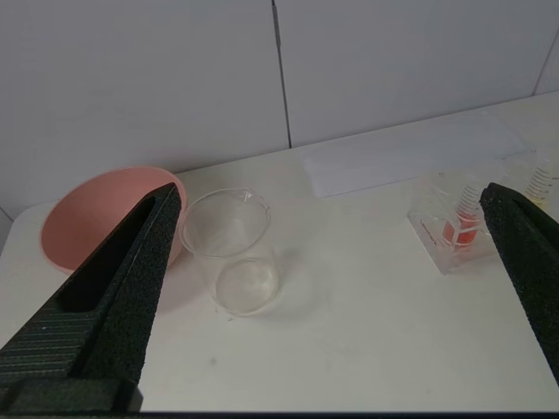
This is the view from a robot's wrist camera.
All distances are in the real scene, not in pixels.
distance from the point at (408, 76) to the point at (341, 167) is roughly 15.9 cm
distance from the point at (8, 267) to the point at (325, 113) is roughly 44.4 cm
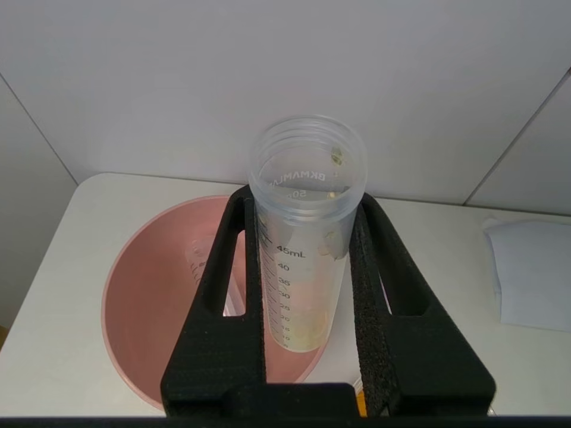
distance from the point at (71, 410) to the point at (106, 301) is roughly 10.5 cm
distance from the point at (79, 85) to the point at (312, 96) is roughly 17.6 cm
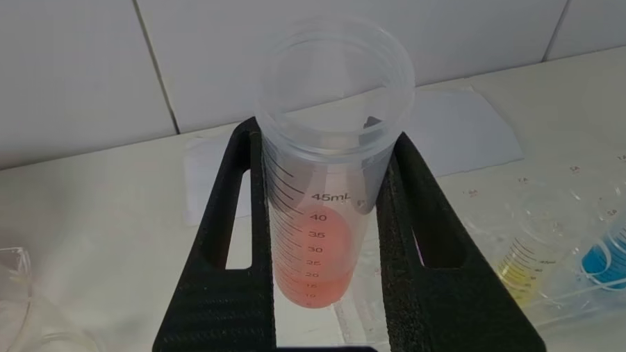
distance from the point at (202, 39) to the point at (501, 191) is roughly 28.3 cm
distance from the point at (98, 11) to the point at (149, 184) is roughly 15.4 cm
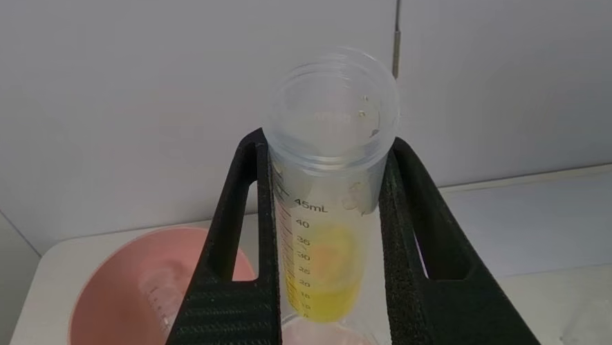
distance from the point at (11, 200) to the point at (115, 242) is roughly 11.0 cm
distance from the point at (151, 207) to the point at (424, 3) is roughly 33.1 cm
